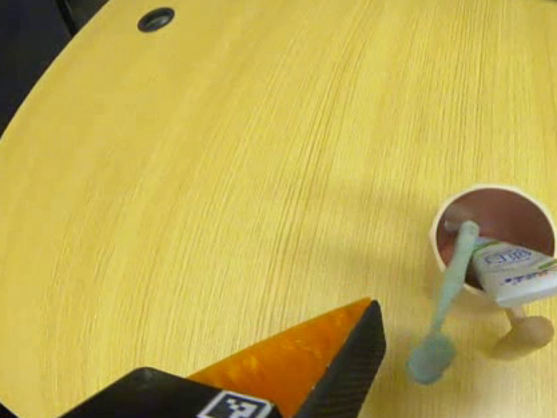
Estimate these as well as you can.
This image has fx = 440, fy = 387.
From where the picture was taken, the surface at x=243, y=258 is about 13.7 inches away.
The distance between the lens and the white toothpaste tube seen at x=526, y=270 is 6.1 inches.
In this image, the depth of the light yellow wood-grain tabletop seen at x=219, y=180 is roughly 15.1 inches.
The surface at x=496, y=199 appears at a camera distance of 8.7 inches.
